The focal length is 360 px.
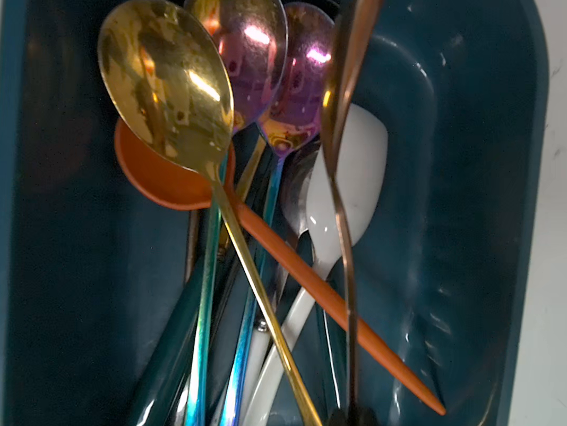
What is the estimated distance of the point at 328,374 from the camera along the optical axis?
0.169 meters

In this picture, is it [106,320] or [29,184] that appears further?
[106,320]

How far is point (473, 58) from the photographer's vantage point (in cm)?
14.2

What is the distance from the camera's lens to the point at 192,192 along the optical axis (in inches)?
6.01

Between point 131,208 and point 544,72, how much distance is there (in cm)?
17.1

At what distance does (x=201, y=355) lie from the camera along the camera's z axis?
6.15 inches

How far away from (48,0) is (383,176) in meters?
0.137

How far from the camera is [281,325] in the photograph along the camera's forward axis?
165 millimetres

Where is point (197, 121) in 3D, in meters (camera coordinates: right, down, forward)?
(-0.027, -0.028, 0.125)

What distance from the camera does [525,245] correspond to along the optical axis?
0.120 metres

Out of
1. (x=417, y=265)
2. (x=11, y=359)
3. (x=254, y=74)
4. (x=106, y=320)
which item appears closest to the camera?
(x=11, y=359)

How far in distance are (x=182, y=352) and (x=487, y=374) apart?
0.126 m

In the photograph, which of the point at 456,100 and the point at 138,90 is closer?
the point at 138,90

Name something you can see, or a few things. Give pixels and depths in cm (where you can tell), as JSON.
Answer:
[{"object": "storage box", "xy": [488, 236], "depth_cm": 13.6}, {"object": "copper spoon", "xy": [347, 87]}]

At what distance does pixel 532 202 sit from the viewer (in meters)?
0.120

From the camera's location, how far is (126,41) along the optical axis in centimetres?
11.8

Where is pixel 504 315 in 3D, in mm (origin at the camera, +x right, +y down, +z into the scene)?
(85, 36, 124)

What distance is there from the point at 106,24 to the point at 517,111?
0.143 metres
